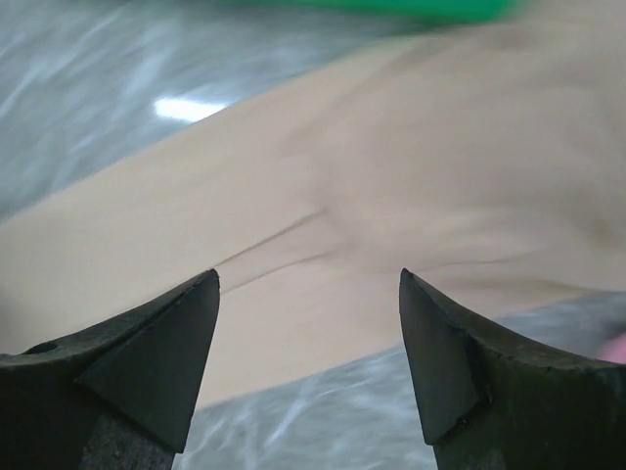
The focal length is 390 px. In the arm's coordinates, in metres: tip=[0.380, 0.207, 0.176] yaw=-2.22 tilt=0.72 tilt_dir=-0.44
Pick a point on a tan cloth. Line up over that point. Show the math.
Tan cloth: at (457, 157)
Going straight down, the gripper lands at: (353, 220)
Gap right in the picture ≈ 0.077 m
Gap up in the picture ≈ 0.049 m
Picture right, in the arm's axes = (cos(yaw), sin(yaw)) = (cos(-2.22), sin(-2.22)) = (-0.605, -0.797)
Picture up, in the arm's axes = (-sin(yaw), cos(yaw)) = (0.797, -0.605)
Move = gap right * picture right + gap up * picture up = 0.077 * (-0.605, -0.797) + 0.049 * (0.797, -0.605) = (-0.008, -0.091) m
Goal = tip + move = (0.380, 0.207) + (-0.008, -0.091) = (0.372, 0.116) m
Length of the move = sqrt((-0.008)^2 + (-0.091)^2) = 0.091 m
Lined up before moving (within 0.02 m)? 0.091 >= 0.02, so no
